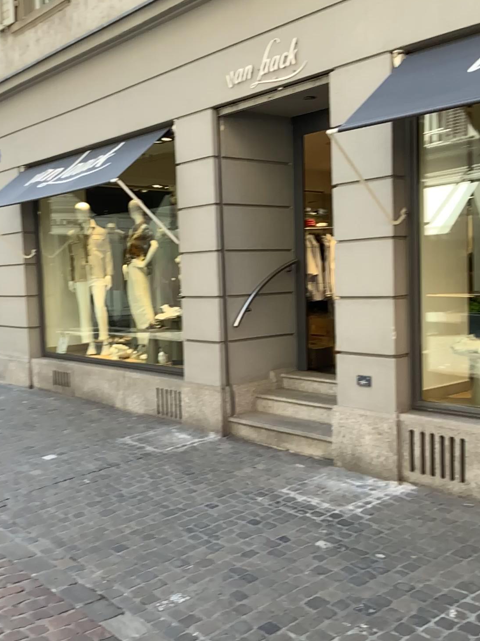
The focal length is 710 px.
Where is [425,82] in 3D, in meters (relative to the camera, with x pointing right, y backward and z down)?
(1.10, -4.20, -1.41)

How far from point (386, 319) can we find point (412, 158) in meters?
1.12

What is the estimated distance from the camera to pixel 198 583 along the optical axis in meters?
3.51

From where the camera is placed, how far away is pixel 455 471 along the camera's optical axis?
457 cm

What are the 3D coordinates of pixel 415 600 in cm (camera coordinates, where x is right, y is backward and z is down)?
(80, -324, 128)

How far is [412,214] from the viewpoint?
4.87m

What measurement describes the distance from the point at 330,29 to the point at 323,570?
352 centimetres

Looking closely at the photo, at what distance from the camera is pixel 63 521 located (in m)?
4.37

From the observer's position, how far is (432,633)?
2967 millimetres

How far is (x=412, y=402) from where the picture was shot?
4895 mm

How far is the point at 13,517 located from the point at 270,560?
1.74 metres

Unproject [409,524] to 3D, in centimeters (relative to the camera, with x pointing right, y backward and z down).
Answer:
(98, -411, 118)

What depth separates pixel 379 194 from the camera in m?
4.81

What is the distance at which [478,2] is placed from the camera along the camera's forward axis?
13.8ft

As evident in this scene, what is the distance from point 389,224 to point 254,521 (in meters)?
2.15

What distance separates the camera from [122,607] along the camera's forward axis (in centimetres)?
328
